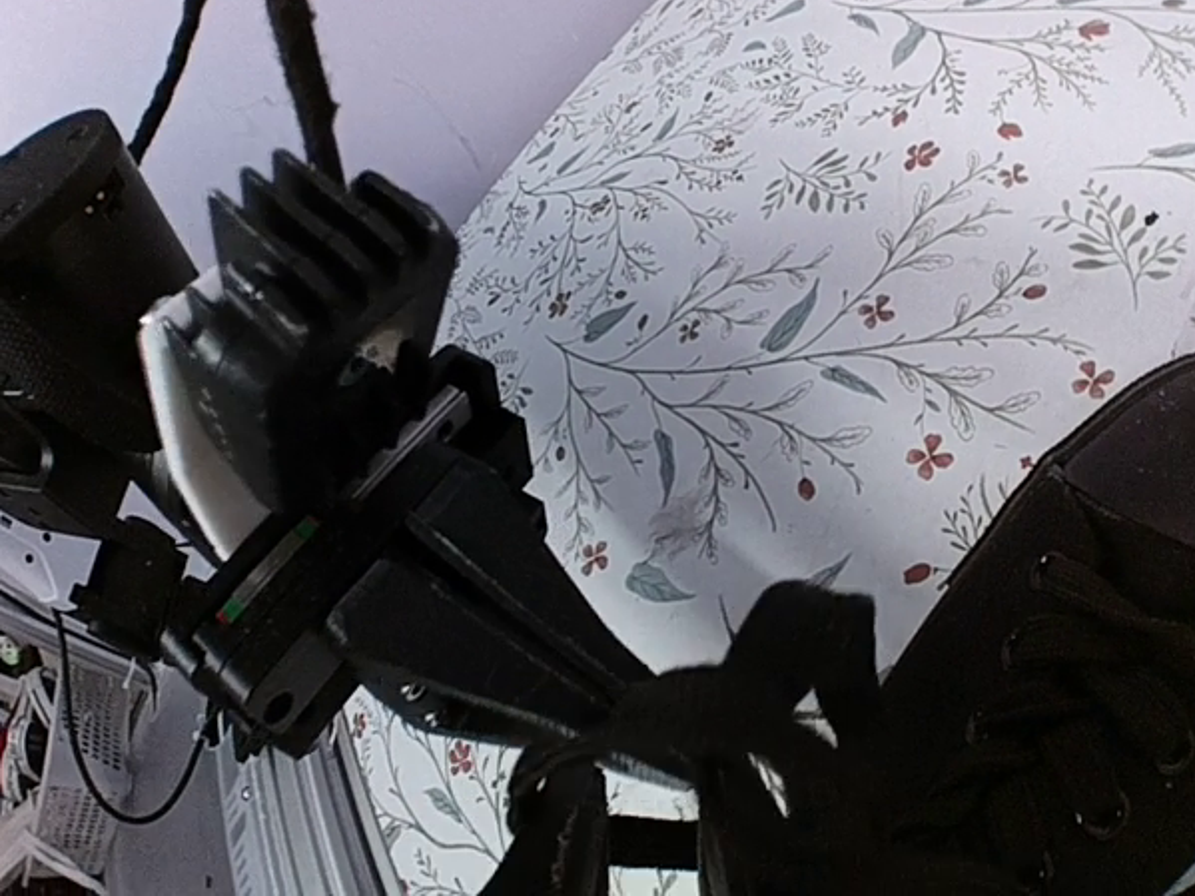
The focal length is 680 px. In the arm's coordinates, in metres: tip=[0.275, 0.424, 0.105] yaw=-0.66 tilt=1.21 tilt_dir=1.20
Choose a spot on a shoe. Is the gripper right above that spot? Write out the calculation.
Shoe: at (1070, 731)
Spot straight below the gripper: (875, 788)
Offset right in the picture ≈ 0.056 m
Offset up in the picture ≈ -0.004 m
Picture right, in the arm's axes = (cos(yaw), sin(yaw)) = (cos(-0.66), sin(-0.66)) = (0.790, -0.613)
Picture up, in the arm's axes = (-sin(yaw), cos(yaw)) = (0.613, 0.790)
Move = offset right × picture right + offset up × picture up = 0.056 × (0.790, -0.613) + (-0.004) × (0.613, 0.790) = (0.042, -0.037) m
New position = tip + move = (0.275, 0.424) + (0.042, -0.037) = (0.317, 0.387) m
Length of the move = √(0.042² + (-0.037)²) = 0.056 m
Lined up (within 0.02 m)? 0.056 ≥ 0.02, so no
